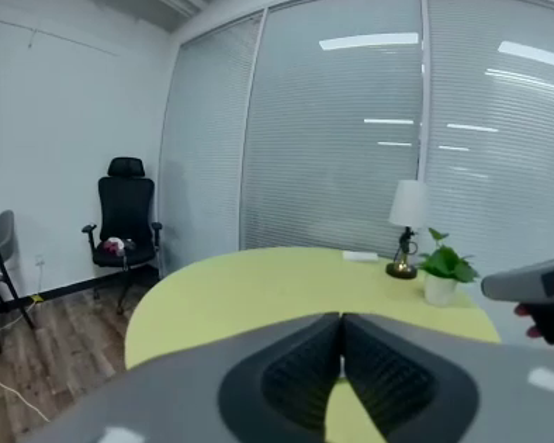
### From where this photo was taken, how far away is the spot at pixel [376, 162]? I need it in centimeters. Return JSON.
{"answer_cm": 93.8}

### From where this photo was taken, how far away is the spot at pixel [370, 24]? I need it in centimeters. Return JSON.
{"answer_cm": 83.8}

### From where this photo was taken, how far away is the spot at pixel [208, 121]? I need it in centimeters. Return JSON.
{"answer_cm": 154.1}

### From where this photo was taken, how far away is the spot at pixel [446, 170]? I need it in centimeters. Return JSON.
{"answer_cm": 76.1}

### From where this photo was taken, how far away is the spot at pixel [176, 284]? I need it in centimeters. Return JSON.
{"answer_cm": 63.7}

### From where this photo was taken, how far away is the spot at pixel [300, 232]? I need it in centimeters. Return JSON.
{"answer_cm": 121.4}

